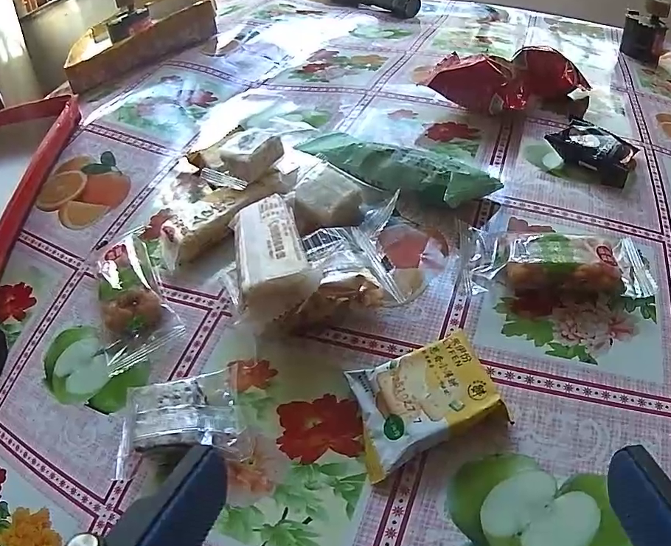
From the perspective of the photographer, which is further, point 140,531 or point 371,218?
point 371,218

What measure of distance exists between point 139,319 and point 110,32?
0.44 meters

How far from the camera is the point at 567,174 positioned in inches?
11.21

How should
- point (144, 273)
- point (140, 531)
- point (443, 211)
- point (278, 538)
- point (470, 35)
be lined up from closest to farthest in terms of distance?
1. point (140, 531)
2. point (278, 538)
3. point (144, 273)
4. point (443, 211)
5. point (470, 35)

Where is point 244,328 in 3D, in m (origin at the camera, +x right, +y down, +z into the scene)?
(-0.047, 0.028, 0.231)

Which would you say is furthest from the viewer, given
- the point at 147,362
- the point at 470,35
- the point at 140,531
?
the point at 470,35

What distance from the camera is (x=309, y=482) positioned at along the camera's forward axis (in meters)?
0.17

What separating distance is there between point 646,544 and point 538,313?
15.6 centimetres

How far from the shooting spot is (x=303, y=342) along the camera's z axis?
22.0 centimetres

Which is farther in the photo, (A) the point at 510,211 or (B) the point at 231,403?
(A) the point at 510,211

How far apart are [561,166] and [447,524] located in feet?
0.84

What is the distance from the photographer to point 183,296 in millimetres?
253

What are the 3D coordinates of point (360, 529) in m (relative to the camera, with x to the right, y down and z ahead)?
(0.006, 0.097, 0.154)

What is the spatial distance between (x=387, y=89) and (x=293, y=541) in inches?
14.44

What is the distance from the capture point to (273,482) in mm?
173

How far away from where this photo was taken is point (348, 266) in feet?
0.70

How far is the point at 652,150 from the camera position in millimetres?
301

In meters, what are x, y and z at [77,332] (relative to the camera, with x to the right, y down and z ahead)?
(-0.162, 0.031, 0.248)

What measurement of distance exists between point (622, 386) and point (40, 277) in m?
0.36

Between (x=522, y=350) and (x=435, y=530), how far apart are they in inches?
3.70

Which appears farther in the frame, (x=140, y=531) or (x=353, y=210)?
(x=353, y=210)

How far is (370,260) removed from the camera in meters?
0.23

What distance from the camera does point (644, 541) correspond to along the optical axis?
6.6 cm
